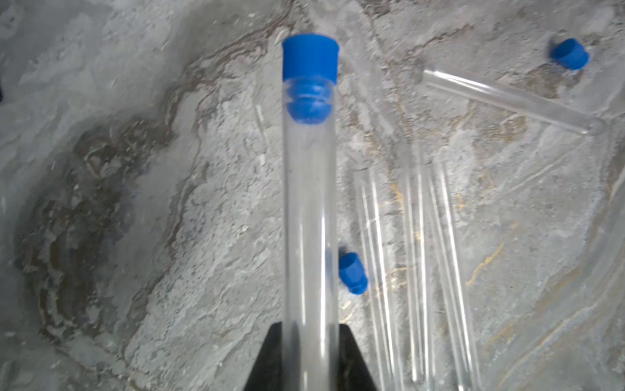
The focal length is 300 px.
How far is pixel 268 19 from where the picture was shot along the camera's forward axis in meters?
0.179

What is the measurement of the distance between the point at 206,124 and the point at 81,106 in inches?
2.53

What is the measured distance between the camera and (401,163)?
0.199 metres

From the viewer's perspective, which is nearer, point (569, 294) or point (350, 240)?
point (350, 240)

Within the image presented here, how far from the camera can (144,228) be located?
16.9cm

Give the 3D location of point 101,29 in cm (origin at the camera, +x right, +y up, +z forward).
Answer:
(-11.7, 8.6, 16.1)

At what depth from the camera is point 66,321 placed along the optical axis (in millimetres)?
163

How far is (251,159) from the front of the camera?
0.179 m

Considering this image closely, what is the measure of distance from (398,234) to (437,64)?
113 mm

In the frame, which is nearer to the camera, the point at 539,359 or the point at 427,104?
the point at 427,104

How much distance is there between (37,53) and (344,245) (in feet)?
0.646

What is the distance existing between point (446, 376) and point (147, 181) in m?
0.222

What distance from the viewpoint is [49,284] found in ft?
0.528

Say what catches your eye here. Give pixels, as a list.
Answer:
- test tube (309, 222)

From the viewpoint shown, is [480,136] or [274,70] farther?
[480,136]

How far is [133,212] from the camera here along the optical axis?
6.59 inches

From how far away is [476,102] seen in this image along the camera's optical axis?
0.684 feet

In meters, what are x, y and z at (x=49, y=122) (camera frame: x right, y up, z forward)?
(-0.139, 0.036, 0.158)
